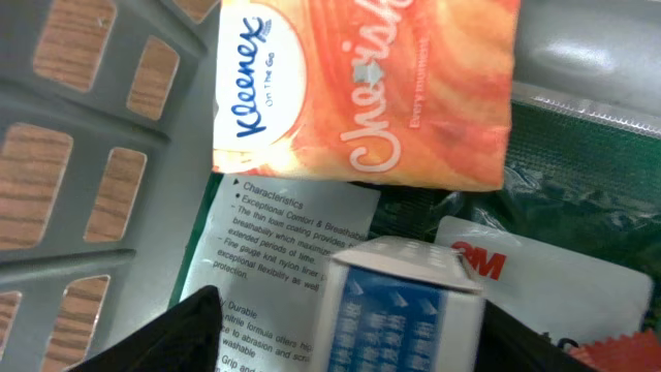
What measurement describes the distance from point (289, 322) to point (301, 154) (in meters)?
0.051

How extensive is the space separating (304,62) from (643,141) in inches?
4.10

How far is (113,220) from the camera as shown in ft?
0.297

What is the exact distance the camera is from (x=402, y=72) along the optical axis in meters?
0.078

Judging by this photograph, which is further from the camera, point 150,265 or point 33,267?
point 150,265

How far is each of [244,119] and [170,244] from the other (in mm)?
50

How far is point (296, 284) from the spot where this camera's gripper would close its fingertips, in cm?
1.2

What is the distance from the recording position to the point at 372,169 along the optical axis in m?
0.082

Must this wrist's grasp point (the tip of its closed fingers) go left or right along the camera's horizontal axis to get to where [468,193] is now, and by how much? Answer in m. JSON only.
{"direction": "right", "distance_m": 0.042}

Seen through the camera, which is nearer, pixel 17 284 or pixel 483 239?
pixel 17 284

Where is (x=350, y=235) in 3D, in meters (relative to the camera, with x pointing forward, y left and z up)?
(0.101, -0.005, -0.015)

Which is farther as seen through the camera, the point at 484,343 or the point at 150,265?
the point at 150,265

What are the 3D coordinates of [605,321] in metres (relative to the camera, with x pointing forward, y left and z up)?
(0.092, -0.076, -0.038)

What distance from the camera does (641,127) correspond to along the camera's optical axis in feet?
0.330

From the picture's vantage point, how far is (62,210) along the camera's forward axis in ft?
0.252

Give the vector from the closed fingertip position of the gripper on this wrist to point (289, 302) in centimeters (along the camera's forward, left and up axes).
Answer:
(0.5, 1.2, -0.1)

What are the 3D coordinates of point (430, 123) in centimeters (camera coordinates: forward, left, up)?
(7.9, -2.3, 1.5)

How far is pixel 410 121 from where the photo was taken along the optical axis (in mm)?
79

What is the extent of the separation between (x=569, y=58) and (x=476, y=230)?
60mm

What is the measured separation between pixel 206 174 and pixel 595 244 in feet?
0.394

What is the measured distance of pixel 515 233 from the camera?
3.86 inches

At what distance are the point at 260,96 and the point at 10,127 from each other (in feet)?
0.161

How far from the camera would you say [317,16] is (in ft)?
0.261

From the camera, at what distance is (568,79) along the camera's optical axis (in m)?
0.102
